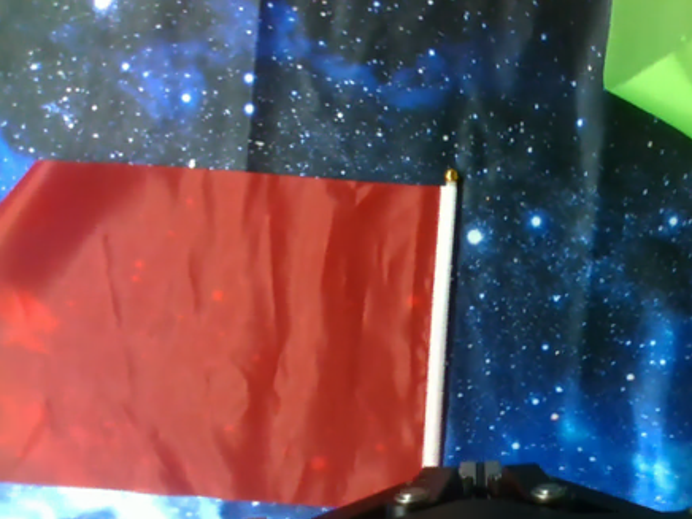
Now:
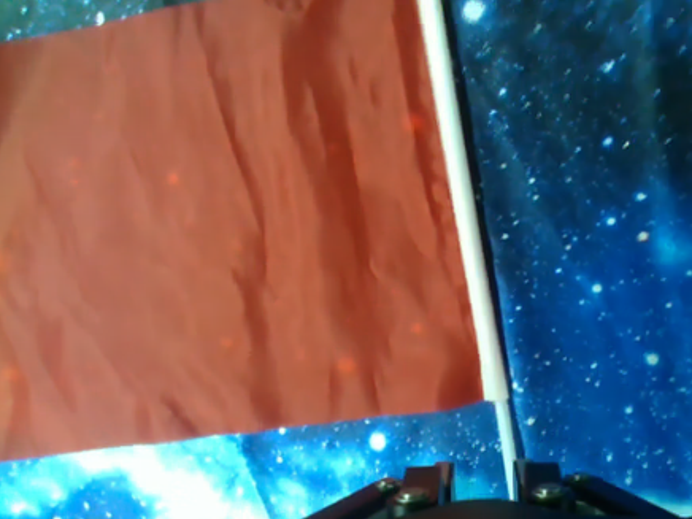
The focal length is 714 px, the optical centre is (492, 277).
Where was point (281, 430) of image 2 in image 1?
[254, 503]
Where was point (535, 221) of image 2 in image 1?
[483, 389]
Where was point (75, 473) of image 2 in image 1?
[67, 506]
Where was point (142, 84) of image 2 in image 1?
[214, 222]
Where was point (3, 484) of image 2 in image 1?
[0, 502]
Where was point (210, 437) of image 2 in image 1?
[195, 497]
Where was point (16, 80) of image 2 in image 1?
[110, 190]
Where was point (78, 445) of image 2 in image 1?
[80, 482]
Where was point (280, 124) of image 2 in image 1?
[314, 277]
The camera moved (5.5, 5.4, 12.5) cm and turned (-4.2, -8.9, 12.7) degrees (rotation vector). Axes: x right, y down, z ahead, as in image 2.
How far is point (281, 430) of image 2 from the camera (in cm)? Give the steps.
Same point in image 1: (254, 503)
Lens distortion: small
Without the rotation = (254, 503) rotated by (4.2, 8.9, -12.7) degrees = (421, 473)
Disparity in x = 421 - 281 = 140 px
Pixels from centre = 421 - 492 = -71 px
Depth = (focal length × move right - pixels from centre × move ahead) / disparity = (714 × 5.5 - (-71) × 12.5) / 140 = (3927 - (-887.5)) / 140 = 4814.5 / 140 = 34.4 cm
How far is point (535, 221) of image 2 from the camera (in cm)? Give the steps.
Same point in image 1: (483, 389)
Lens distortion: small
Without the rotation = (483, 389) rotated by (4.2, 8.9, -12.7) degrees = (613, 324)
Disparity in y = 324 - 221 = 103 px
Pixels from centre = 324 - 277 = 47 px
Depth = (focal length × move down - pixels from centre × move ahead) / disparity = (714 × 5.4 - 47 × 12.5) / 103 = (3855.6 - 587.5) / 103 = 3268.1 / 103 = 31.7 cm
